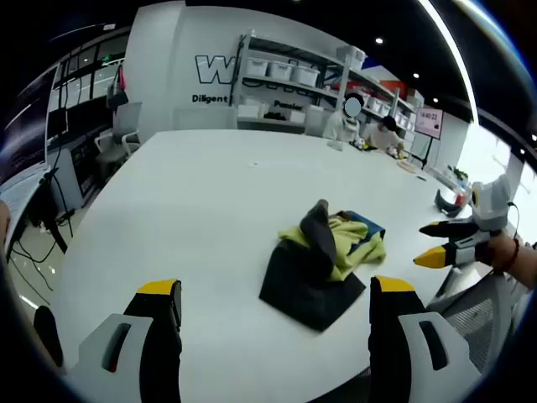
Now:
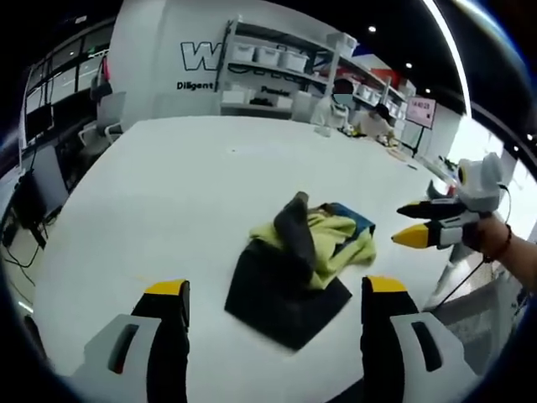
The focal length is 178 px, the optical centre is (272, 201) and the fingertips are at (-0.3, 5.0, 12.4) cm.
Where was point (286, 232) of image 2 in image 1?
[311, 233]
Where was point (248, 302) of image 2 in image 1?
[279, 291]
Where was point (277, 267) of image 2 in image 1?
[304, 261]
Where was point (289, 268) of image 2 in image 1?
[315, 262]
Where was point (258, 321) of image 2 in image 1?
[287, 307]
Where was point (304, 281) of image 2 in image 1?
[327, 273]
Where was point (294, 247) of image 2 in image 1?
[318, 245]
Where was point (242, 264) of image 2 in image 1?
[274, 260]
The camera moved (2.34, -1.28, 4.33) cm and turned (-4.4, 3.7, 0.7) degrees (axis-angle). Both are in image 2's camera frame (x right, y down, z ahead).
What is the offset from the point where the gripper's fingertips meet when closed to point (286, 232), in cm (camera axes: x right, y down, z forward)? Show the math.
Match in image 1: (311, 233)
Lens distortion: too large to triangulate
Depth by eye ≈ 20.7 cm
Right of the camera = (x - centre x) × depth / focal length = (286 - 272) × 20.7 / 178 = 1.6 cm
Down from the camera = (y - centre y) × depth / focal length = (232 - 201) × 20.7 / 178 = 3.6 cm
From the fingertips = (right, down, depth) - fingertips = (1.6, 3.6, 20.7) - (-0.3, 5.0, 12.4) = (1.9, -1.4, 8.3) cm
Would the fingertips close on that exact spot? no
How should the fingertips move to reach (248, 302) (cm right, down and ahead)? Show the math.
Match in image 1: (279, 291)
Lens distortion: too large to triangulate
Depth by eye ≈ 16.9 cm
Right of the camera ≈ -2.6 cm
Down from the camera ≈ 10.9 cm
From the fingertips = (right, down, depth) - fingertips = (-2.6, 10.9, 16.9) - (-0.3, 5.0, 12.4) = (-2.3, 5.9, 4.5) cm
Would the fingertips close on that exact spot? no
